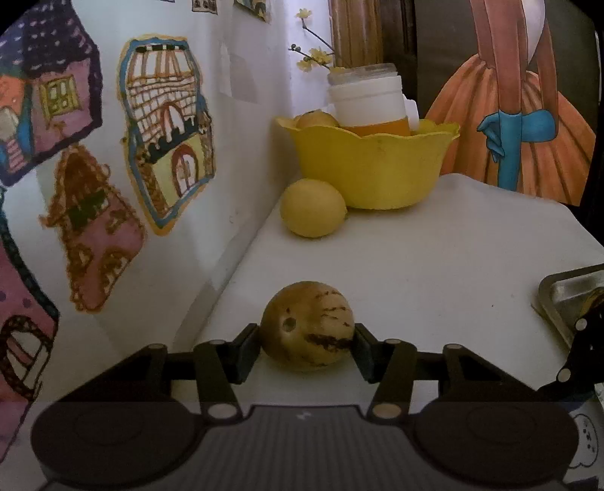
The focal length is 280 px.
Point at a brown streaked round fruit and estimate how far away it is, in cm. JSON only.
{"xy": [308, 327], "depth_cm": 13.1}
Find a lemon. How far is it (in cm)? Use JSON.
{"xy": [312, 208], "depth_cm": 24.2}
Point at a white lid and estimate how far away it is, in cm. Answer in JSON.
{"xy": [372, 104], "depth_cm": 24.5}
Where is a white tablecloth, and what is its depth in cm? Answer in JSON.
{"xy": [434, 257], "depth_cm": 23.5}
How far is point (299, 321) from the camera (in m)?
0.13
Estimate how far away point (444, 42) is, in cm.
41.8
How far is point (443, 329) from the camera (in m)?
0.17
